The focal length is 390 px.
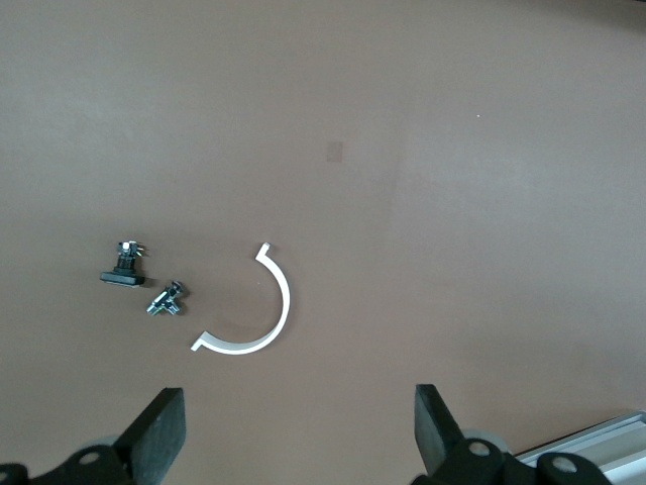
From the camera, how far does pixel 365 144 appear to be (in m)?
0.56

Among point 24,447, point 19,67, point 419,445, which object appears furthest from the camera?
point 24,447

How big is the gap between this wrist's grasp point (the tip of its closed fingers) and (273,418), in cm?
50.8

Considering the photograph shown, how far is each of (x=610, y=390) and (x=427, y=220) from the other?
0.41 metres

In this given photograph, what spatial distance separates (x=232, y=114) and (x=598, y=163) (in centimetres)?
54.0

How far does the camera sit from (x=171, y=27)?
0.54m

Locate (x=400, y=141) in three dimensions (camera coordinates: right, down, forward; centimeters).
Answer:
(10.7, -15.2, 56.5)

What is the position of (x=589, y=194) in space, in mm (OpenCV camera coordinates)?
(395, -78, 581)

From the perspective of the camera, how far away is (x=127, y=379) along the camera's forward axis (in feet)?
1.99

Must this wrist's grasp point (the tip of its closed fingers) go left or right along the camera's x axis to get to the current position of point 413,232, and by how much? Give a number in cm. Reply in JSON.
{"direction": "right", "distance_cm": 14.0}

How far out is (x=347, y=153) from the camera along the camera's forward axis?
566 millimetres

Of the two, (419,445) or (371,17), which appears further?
(371,17)

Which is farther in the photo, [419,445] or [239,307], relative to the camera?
[239,307]

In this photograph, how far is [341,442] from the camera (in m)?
0.63

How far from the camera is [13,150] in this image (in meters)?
0.56

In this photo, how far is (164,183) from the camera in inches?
22.32

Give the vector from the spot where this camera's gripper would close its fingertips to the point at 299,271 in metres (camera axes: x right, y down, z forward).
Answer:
(-0.030, -0.026, 0.424)

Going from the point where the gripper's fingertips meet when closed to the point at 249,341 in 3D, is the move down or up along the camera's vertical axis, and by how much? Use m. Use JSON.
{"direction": "down", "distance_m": 0.082}

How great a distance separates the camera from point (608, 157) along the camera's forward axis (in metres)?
0.57

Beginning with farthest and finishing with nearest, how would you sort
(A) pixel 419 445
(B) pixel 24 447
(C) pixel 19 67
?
(B) pixel 24 447, (C) pixel 19 67, (A) pixel 419 445

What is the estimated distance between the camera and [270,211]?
576 mm

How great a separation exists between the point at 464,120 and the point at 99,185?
0.54m

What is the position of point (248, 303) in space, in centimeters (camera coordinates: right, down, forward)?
(-11.7, 8.6, 59.4)

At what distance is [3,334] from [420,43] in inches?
29.68

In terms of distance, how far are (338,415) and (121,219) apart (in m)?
0.45

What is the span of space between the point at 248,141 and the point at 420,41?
0.28 metres
